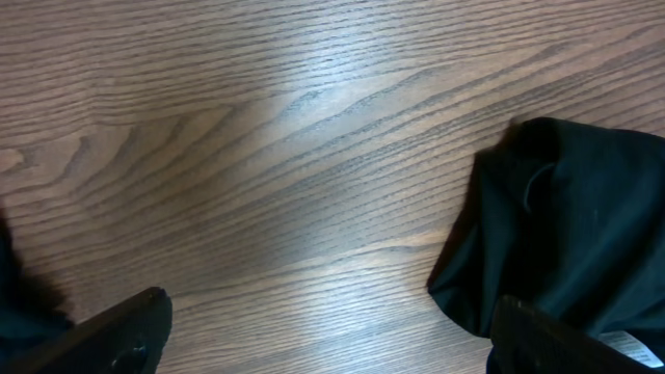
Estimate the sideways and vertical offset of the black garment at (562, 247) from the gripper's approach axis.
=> right 149 millimetres; down 58 millimetres
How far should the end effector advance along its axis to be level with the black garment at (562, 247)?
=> 107 millimetres
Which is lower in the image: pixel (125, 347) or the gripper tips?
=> pixel (125, 347)
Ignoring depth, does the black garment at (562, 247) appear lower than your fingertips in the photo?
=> no
